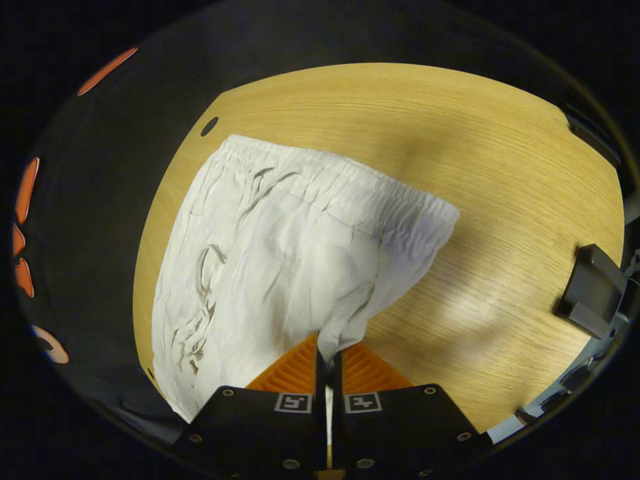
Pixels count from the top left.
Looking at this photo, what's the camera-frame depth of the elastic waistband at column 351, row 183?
Approximately 5.6 inches.

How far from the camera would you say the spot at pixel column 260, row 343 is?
The depth is 5.7 inches.

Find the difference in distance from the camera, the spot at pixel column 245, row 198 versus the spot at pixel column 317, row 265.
2.3 inches behind.

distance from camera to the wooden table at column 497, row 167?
Depth: 4.0 inches.

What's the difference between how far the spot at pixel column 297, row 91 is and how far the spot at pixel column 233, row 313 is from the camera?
About 2.5 inches further away.

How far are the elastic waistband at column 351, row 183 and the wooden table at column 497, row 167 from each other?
Straight line: 4.3 inches.

